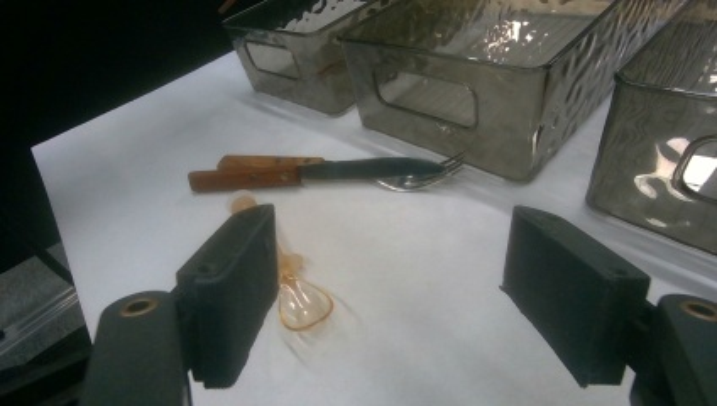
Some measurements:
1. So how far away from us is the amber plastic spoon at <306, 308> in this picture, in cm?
19.9 cm
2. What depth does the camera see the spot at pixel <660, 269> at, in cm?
17.1 cm
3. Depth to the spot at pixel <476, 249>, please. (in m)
0.202 m
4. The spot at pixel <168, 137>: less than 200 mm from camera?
No
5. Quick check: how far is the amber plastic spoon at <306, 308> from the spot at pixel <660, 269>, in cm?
17.3 cm
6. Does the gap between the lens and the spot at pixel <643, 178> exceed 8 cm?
Yes
